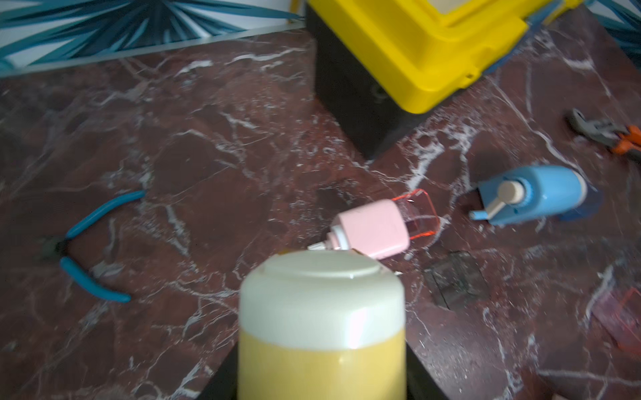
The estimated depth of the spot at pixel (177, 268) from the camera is 26.5cm.
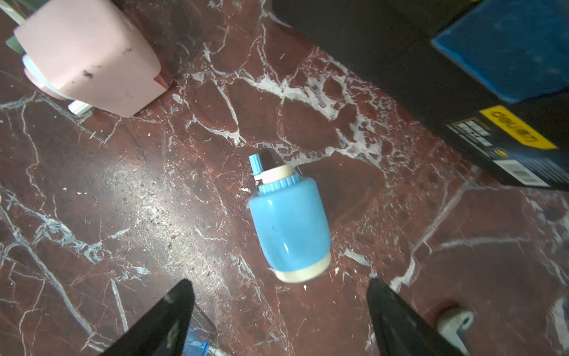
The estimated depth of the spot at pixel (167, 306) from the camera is 7.7cm.
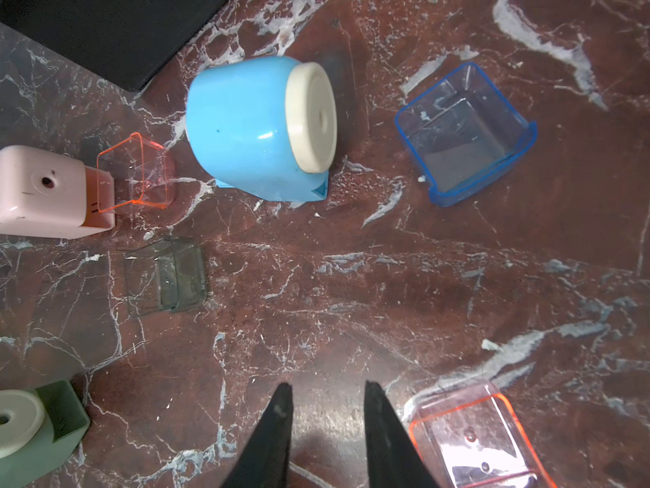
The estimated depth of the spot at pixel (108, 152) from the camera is 28.2cm.
